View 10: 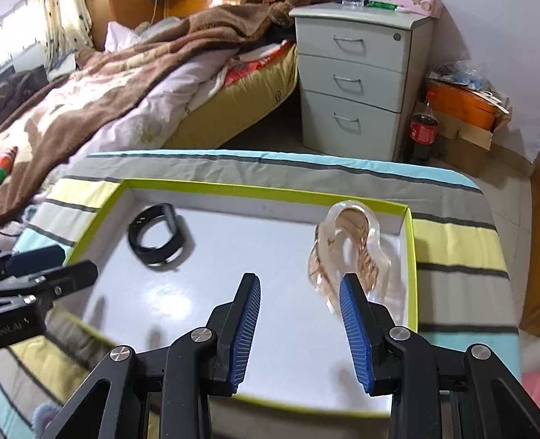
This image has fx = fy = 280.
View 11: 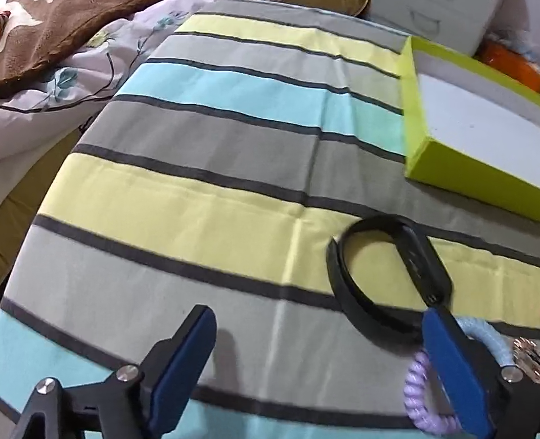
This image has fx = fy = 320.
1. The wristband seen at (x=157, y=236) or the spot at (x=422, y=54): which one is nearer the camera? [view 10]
The wristband seen at (x=157, y=236).
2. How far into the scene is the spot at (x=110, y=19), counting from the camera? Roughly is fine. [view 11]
0.37m.
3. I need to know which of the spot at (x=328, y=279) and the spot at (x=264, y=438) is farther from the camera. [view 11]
The spot at (x=328, y=279).
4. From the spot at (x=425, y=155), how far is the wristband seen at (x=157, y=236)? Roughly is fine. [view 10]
0.97m.
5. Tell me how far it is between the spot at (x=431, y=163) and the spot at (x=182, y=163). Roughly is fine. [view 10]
1.00m.
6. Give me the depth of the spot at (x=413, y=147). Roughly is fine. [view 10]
0.89m.
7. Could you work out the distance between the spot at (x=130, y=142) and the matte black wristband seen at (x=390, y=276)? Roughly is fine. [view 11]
0.17m.
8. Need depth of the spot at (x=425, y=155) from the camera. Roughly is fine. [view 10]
0.89m.
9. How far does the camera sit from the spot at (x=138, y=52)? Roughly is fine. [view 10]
1.01m.
